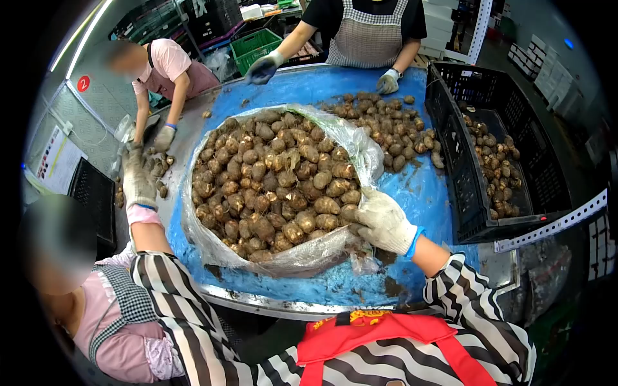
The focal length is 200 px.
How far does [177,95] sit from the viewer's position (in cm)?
70.5

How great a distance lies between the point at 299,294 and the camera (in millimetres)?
489

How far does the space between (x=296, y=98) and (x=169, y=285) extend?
0.85 m

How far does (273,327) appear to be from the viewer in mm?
1063

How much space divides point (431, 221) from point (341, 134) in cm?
37.2

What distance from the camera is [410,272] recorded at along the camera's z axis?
47.8 centimetres

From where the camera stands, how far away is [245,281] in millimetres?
512

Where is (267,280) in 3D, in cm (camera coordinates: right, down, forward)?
(-15.7, 24.4, 51.2)

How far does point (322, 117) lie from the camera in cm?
49.6

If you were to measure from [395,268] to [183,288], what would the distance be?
496 millimetres

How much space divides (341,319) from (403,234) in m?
0.23

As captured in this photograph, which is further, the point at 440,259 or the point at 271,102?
the point at 271,102

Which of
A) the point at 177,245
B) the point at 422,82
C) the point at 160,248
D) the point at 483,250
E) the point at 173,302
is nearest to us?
the point at 173,302

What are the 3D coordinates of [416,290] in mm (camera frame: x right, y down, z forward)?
(257, 259, 450)

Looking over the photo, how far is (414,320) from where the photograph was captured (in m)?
0.24

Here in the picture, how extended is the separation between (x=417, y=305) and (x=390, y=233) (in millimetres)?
286

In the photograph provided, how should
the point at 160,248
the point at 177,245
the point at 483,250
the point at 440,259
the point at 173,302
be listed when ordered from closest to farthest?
the point at 173,302
the point at 160,248
the point at 440,259
the point at 483,250
the point at 177,245

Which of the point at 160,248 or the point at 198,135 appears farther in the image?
the point at 198,135

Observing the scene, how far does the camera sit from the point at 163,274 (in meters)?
0.20

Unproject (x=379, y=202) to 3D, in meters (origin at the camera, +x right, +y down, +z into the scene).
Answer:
(0.109, 0.013, 0.364)

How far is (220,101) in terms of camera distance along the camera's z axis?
35.72 inches

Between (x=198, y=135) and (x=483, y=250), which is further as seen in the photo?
(x=198, y=135)

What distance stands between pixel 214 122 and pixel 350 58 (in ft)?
2.40
